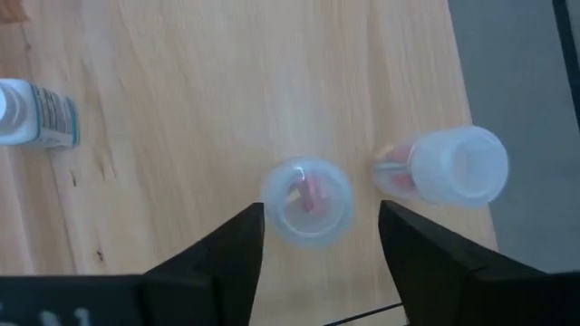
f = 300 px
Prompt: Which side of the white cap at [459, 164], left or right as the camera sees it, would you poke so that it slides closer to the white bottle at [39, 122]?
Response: Right

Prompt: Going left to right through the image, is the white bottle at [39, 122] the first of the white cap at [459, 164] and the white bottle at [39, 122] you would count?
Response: Yes

